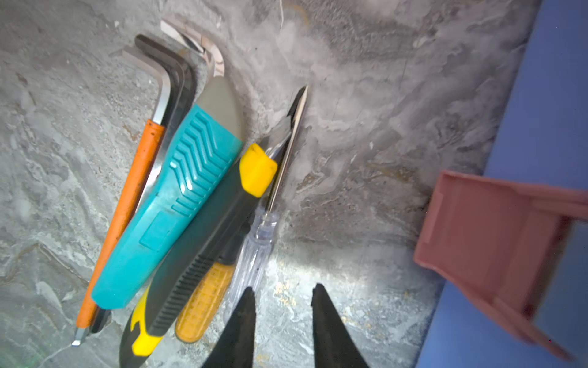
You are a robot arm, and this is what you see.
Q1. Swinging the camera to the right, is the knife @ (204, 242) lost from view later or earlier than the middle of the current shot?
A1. Earlier

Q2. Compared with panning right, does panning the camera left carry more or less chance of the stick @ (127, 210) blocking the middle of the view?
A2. More

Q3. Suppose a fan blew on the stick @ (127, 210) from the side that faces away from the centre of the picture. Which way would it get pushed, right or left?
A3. Right

